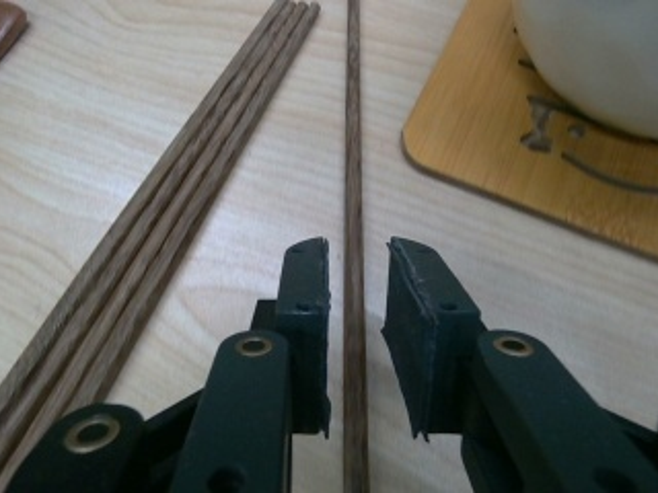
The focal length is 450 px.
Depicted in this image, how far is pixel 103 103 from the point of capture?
16.7 centimetres

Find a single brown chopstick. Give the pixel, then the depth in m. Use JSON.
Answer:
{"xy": [354, 155], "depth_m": 0.155}

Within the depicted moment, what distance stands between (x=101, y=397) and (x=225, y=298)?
4.4 cm

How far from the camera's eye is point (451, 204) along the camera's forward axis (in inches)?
5.81

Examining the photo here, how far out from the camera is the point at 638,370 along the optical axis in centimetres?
12.6

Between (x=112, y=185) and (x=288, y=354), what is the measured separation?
11.6 centimetres

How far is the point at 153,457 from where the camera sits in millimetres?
61

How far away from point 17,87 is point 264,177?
0.109m

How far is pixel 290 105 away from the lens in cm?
16.5

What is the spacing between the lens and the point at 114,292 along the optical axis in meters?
0.134

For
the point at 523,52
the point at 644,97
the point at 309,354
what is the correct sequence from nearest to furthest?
the point at 309,354
the point at 644,97
the point at 523,52

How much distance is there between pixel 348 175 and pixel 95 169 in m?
0.089

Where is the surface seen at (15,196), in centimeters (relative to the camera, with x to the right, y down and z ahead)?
(-11.0, -1.8, 15.2)

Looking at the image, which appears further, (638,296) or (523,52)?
(523,52)

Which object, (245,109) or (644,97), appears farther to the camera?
(245,109)

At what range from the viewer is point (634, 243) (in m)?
0.138

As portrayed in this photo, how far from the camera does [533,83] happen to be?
0.162 m

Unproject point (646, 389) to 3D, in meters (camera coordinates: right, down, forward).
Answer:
(0.088, 0.040, 0.124)
